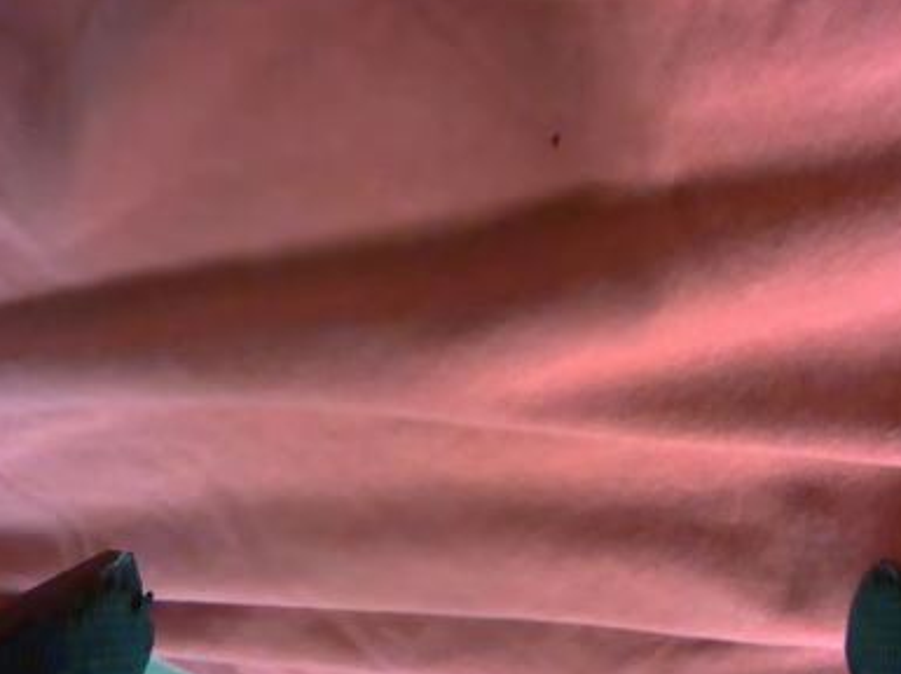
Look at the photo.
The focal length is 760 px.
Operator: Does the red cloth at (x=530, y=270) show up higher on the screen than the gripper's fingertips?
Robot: Yes.
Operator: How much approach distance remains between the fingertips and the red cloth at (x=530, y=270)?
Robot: 7.3 cm.
